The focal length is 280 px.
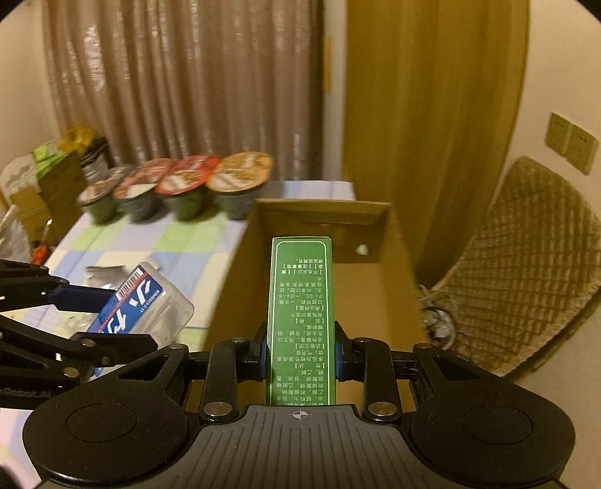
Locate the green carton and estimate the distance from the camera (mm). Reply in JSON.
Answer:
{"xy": [301, 319], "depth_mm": 114}

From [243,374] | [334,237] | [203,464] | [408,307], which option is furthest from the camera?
[334,237]

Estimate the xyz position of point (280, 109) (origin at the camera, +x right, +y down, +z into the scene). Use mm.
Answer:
(-93, -801, 1349)

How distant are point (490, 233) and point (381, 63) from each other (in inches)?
20.77

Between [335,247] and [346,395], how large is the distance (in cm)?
24.5

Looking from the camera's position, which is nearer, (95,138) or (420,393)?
(420,393)

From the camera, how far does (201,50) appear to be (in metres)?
1.096

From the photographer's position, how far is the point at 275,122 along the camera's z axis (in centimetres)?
141.1

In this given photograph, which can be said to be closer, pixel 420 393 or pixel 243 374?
pixel 420 393

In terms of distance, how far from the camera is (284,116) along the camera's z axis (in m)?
1.379

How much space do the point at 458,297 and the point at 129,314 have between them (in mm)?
881

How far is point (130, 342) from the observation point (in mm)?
129

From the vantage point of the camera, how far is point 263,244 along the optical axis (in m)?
0.475

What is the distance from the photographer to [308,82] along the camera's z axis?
1229 millimetres

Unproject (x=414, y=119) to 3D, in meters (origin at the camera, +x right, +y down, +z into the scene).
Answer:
(0.290, -0.348, 0.593)

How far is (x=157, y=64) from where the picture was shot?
1.091 meters

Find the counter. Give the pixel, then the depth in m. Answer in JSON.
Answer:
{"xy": [188, 240], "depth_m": 0.565}

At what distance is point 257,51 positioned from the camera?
1125 millimetres

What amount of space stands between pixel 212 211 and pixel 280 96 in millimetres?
996
